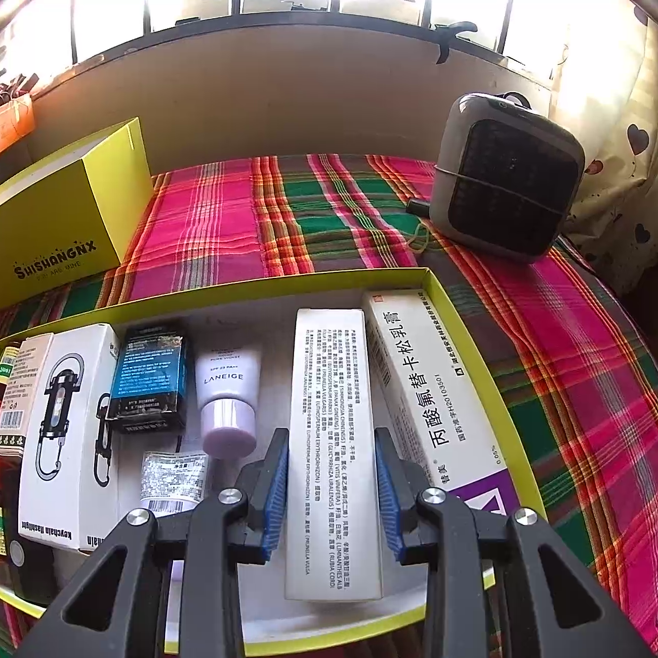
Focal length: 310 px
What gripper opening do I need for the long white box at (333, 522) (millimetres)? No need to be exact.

30

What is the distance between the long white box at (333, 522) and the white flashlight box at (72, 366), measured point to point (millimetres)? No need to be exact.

132

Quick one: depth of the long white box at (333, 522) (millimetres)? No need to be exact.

93

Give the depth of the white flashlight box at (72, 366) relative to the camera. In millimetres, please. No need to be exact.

107

